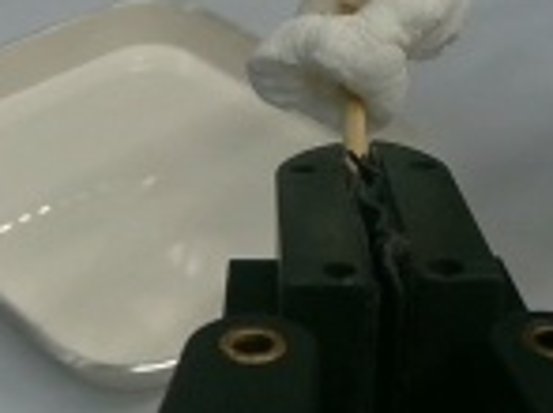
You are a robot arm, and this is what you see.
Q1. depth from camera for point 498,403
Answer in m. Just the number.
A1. 0.070

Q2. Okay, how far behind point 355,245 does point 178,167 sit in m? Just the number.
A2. 0.203

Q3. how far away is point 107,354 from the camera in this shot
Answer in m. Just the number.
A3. 0.226

